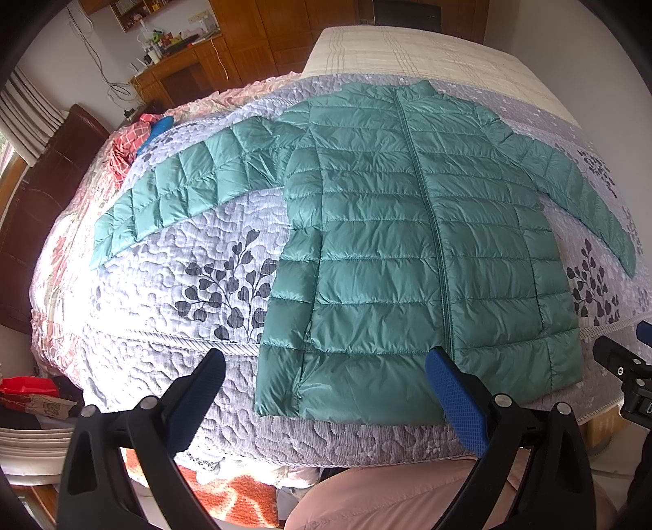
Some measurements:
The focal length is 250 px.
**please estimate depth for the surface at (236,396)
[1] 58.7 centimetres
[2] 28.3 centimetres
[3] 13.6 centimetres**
[2] 28.3 centimetres

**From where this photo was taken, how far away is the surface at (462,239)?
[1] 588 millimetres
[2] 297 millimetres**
[2] 297 millimetres

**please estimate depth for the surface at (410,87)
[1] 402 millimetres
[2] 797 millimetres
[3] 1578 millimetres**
[1] 402 millimetres

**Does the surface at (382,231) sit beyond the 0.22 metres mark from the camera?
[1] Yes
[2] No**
[1] Yes

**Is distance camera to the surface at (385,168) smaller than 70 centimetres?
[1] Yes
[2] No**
[1] Yes

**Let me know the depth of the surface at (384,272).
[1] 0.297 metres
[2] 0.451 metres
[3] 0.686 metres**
[1] 0.297 metres

